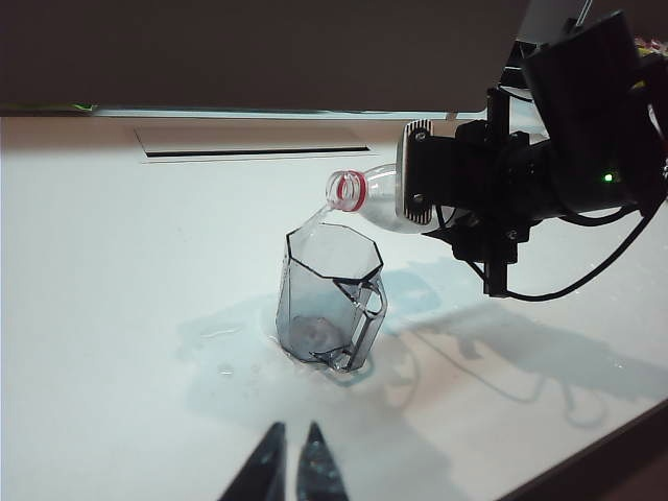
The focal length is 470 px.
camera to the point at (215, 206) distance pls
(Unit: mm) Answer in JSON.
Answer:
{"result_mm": 586}
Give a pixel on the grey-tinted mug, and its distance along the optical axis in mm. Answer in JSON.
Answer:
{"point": [326, 297], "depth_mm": 362}
